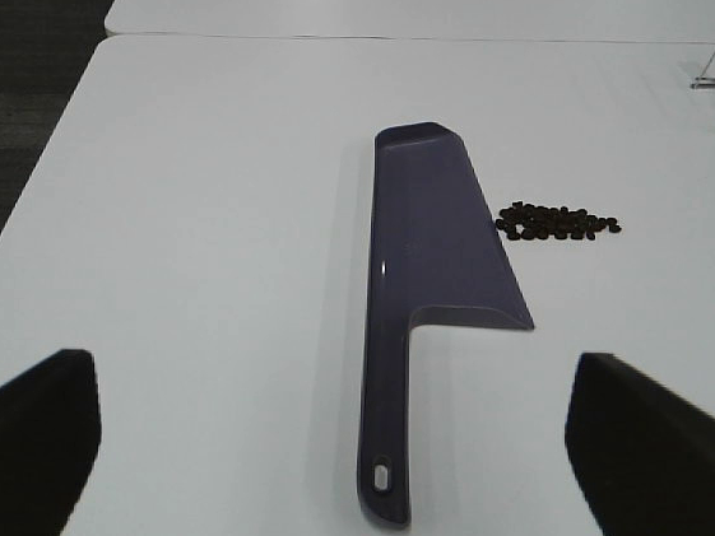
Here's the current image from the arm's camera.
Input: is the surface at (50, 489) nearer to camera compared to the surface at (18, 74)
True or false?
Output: true
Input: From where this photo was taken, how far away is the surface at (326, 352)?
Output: 42.1 cm
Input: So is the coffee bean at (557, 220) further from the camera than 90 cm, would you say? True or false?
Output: false
